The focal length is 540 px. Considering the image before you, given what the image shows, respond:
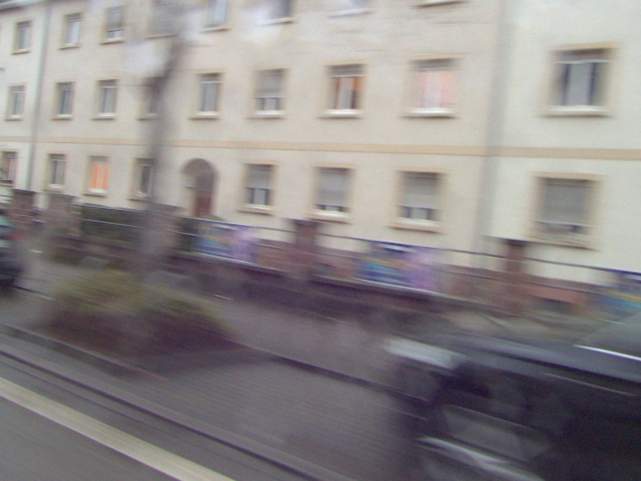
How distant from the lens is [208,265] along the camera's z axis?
1060cm

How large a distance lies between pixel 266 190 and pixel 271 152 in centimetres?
118

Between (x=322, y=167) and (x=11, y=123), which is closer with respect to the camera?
(x=322, y=167)

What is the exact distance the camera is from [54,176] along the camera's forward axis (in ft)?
76.6

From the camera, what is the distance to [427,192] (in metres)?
14.9

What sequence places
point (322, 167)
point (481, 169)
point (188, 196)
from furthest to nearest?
point (188, 196)
point (322, 167)
point (481, 169)

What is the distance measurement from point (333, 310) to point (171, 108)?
175 inches

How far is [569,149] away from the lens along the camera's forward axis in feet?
43.1

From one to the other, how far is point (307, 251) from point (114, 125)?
14.7 meters

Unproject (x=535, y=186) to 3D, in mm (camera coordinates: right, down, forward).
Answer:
(5272, -1277, 13457)

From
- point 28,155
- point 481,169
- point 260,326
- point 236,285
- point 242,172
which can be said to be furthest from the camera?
point 28,155

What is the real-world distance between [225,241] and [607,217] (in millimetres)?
8787

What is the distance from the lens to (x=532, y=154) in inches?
533

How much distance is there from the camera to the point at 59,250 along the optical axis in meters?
12.7

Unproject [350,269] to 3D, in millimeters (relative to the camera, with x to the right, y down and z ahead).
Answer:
(848, 831, 15705)

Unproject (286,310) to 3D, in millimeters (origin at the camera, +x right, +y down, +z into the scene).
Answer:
(-615, 1200, 9564)

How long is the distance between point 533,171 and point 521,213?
103 centimetres

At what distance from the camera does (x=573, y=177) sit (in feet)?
42.9

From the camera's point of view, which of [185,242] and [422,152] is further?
[422,152]

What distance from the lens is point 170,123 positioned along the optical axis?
616cm

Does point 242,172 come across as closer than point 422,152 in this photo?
No

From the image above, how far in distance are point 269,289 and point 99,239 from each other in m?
5.62

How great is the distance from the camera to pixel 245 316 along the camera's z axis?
28.4 ft
